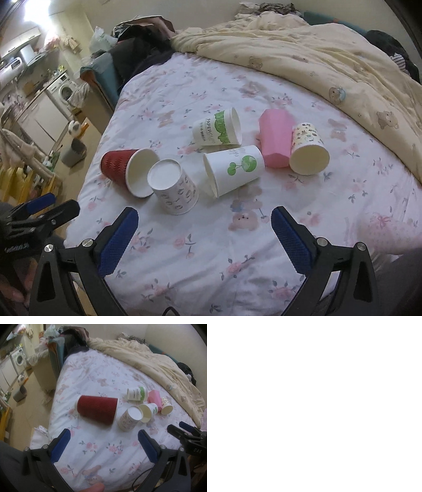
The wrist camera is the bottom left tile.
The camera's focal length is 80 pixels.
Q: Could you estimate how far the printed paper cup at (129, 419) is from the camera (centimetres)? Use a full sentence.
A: Relative to the camera, the printed paper cup at (129, 419) sits at a depth of 22.1 cm.
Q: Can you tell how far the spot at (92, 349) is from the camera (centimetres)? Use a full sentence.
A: The spot at (92, 349) is at a depth of 73.6 cm.
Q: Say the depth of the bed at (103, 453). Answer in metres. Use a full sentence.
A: The distance between the lens and the bed at (103, 453) is 0.198 m.
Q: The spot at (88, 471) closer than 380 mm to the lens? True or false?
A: true
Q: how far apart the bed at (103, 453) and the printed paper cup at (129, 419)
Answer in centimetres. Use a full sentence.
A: The distance from the bed at (103, 453) to the printed paper cup at (129, 419) is 12.2 cm.
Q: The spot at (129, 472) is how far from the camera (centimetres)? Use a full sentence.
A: The depth of the spot at (129, 472) is 16.2 cm.
